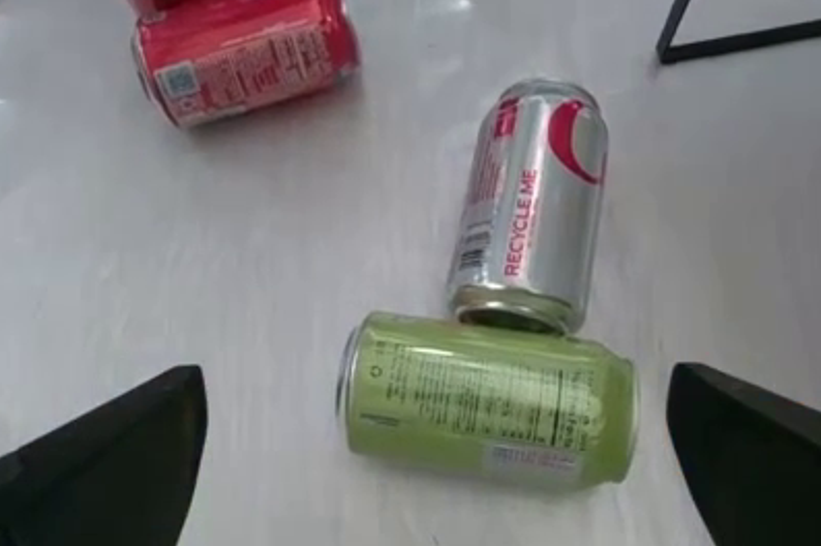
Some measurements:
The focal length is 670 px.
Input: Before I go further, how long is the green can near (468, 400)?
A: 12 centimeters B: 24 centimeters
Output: A: 12 centimeters
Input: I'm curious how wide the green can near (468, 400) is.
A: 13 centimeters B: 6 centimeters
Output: B: 6 centimeters
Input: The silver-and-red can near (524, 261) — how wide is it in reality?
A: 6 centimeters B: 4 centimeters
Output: A: 6 centimeters
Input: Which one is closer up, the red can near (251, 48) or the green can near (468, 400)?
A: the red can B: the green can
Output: B: the green can
